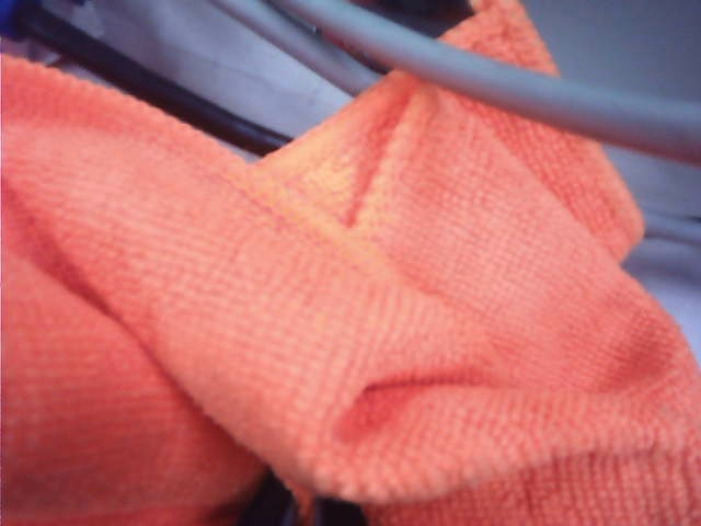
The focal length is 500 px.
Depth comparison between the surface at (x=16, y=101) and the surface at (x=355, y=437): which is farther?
surface at (x=16, y=101)

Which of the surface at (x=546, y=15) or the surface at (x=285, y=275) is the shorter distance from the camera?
surface at (x=285, y=275)

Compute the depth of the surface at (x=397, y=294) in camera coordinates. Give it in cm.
8.9

